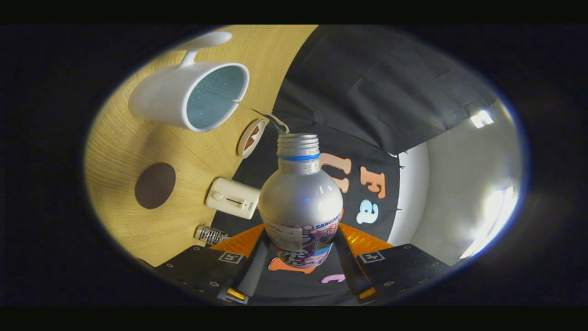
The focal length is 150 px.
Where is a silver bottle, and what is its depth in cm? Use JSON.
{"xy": [301, 199], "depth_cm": 9.1}
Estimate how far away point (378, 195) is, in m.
0.985
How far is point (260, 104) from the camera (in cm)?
49.7
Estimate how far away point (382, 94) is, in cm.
61.6
